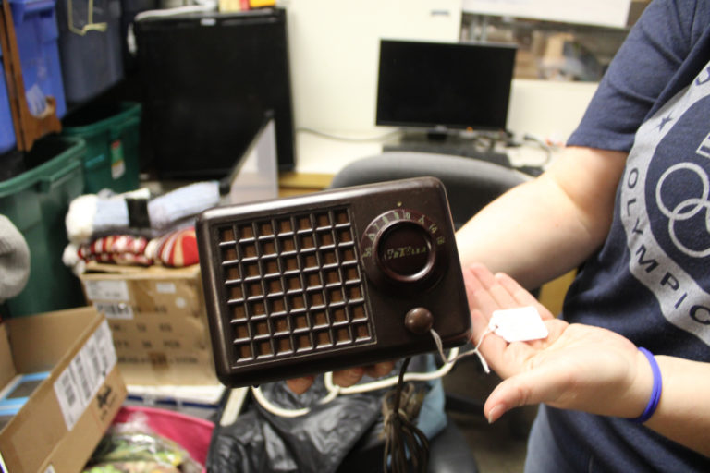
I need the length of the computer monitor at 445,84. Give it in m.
0.48
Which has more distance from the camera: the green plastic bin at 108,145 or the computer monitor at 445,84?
computer monitor
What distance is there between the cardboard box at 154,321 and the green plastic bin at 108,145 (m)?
0.69
